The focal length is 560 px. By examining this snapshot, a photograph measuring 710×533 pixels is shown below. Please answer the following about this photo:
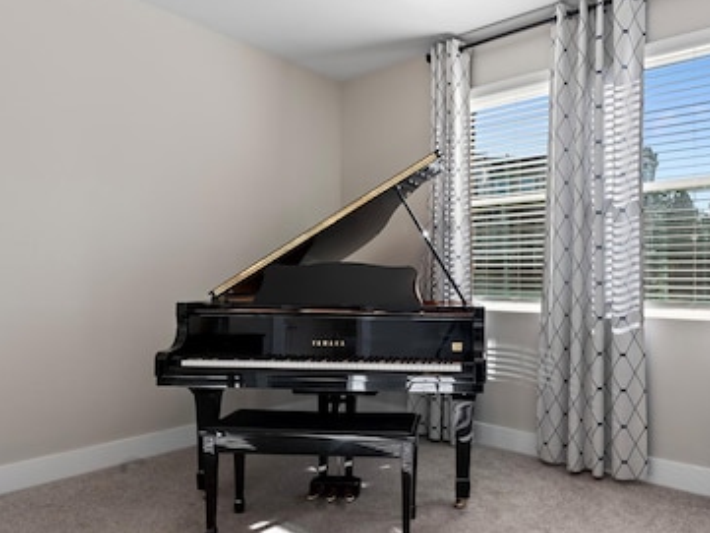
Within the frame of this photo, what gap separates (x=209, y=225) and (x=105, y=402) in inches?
46.4

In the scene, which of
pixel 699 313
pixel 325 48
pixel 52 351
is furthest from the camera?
pixel 325 48

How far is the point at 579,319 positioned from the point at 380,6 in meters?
2.09

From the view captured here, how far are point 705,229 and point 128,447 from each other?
333 centimetres

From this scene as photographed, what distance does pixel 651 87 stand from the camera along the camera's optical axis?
286cm

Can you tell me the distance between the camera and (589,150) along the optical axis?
292 centimetres

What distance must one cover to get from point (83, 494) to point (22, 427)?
48cm

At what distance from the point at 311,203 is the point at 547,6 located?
2.10 m

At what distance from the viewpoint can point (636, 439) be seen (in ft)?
8.80

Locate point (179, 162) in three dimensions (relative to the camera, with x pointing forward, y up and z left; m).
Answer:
(3.60, 0.62, 1.02)

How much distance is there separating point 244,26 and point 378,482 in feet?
9.20

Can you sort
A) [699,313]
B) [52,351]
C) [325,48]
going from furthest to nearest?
[325,48] → [52,351] → [699,313]

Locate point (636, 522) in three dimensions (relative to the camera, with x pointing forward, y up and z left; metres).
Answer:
(2.25, -1.10, -1.21)

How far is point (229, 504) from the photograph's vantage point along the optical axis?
263cm

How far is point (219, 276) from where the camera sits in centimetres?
377

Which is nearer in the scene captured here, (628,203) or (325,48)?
(628,203)

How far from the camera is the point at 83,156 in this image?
127 inches

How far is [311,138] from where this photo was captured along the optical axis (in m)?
4.31

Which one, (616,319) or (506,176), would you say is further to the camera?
(506,176)

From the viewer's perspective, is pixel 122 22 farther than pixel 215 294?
Yes

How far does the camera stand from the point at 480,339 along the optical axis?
93.3 inches

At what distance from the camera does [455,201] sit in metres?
3.61

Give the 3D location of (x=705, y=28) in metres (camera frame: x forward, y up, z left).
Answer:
(2.60, 1.19, -1.74)
